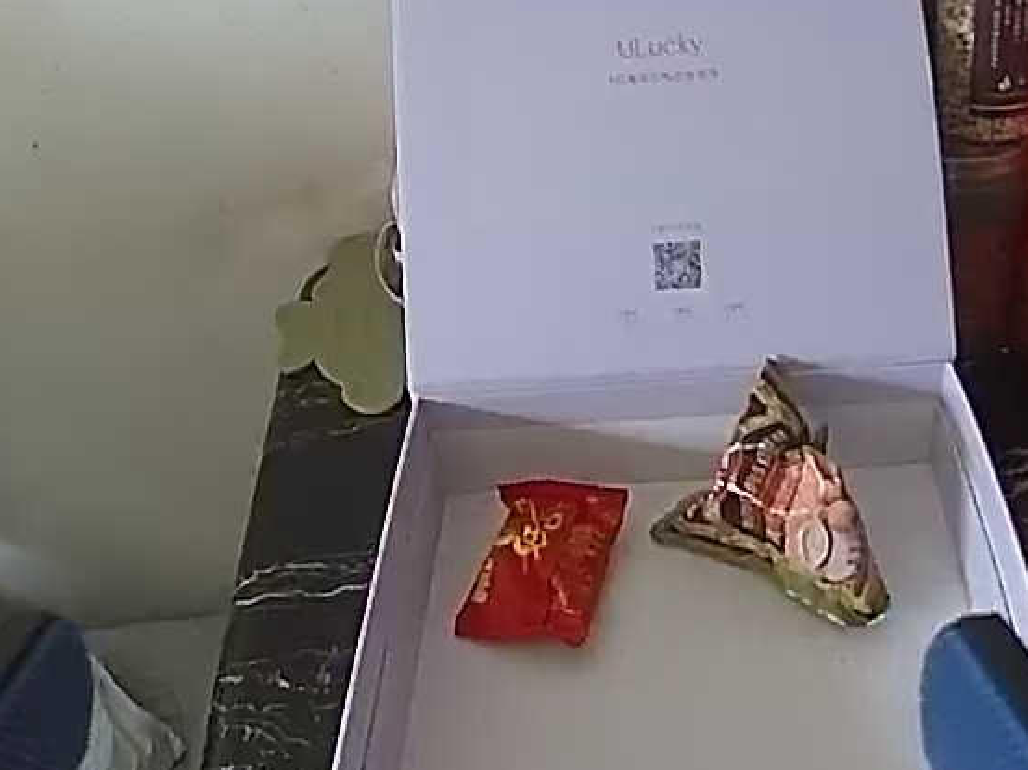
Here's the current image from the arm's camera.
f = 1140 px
How wide does the red candy packet at pixel <540, 576> measure?
[a] 3.8 inches
[b] 1.8 inches
b
Distance of the white box at pixel <663, 114> from the lens?
[a] 38.5 inches
[b] 8.5 inches
[c] 4.0 inches
[d] 18.1 inches
d
Let me know the depth of the red candy packet at pixel <540, 576>.
[a] 16.7 inches
[b] 4.5 inches
[c] 7.0 inches
[d] 10.8 inches
a
